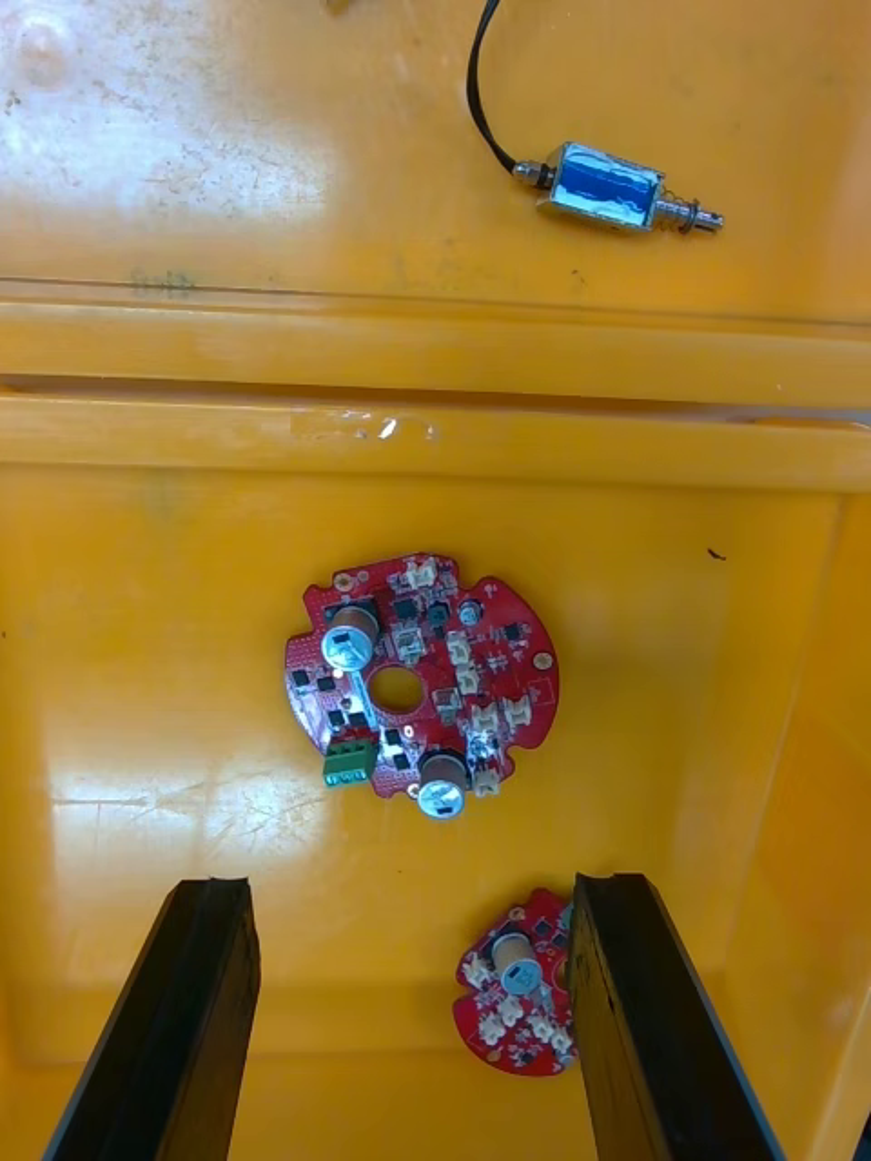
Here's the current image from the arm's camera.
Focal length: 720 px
If both sat the same distance from one lamp, which of the small silver cylinder near column 516, row 962 or the circuit board near column 485, row 672 would cast the smaller shadow?
=> The small silver cylinder.
Two boxes are each made to snugly fit one item, the small silver cylinder near column 516, row 962 or the circuit board near column 485, row 672. Which box is made for the small silver cylinder near column 516, row 962, the bigger box or the smaller box?
=> The smaller box.
